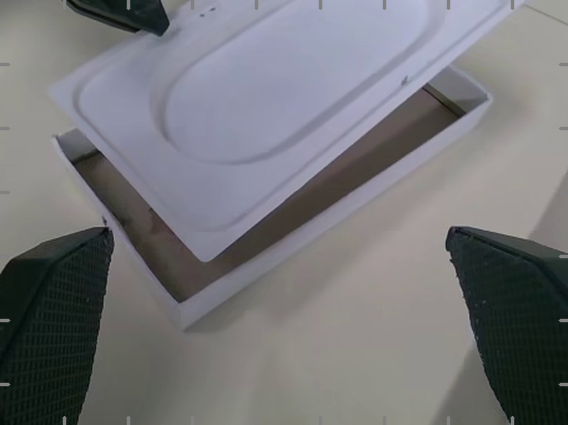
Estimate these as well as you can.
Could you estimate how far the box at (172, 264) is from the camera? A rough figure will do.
Close to 178 millimeters.
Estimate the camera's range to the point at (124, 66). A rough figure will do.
About 178 millimeters.
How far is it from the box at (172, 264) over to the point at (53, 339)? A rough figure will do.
It comes to 110 millimeters.
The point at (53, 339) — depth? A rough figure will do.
Looks like 68 millimeters.
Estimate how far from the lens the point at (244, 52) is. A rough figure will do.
Close to 191 millimeters.
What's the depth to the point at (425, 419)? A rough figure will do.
162 millimeters, roughly.
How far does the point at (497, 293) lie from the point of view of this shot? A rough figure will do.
Maybe 87 millimeters.
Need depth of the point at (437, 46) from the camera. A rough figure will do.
Approximately 187 millimeters.
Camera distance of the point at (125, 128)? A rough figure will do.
Its depth is about 167 millimeters.
